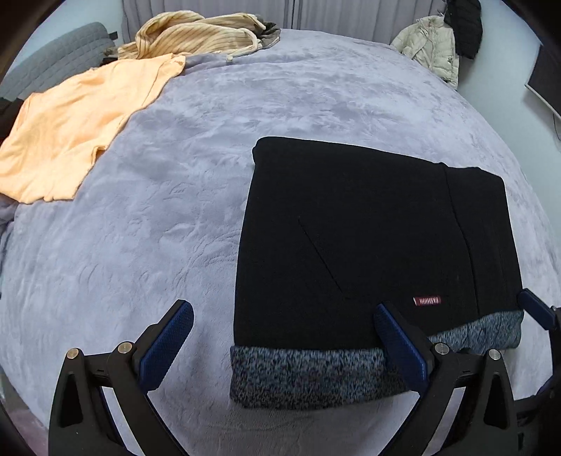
How far back from the lens is point (395, 401)? [centimeters] Answer in a sentence.
Answer:
The distance from the camera to point (395, 401) comes out to 11.2 cm.
How far would I have to move to get from point (190, 394) to point (385, 368) in a straight line? [centimeters] Answer in a sentence.
Answer:
A straight line from point (190, 394) to point (385, 368) would be 12.7 cm long.
Point (376, 237) is how far from the camera? [centimeters] Answer in a sentence.
Answer:
Point (376, 237) is at a depth of 12.9 cm.
How far are point (424, 254) and point (290, 99) from each other? [centimeters] Answer in a sentence.
Answer:
In the real scene, point (424, 254) and point (290, 99) are separated by 29.8 cm, point to point.
Depth-wise, point (190, 394) or point (290, 99): which comes first? Answer in a sentence.
Answer:
In this photo, of point (190, 394) and point (290, 99), the one closer to the camera is point (190, 394).
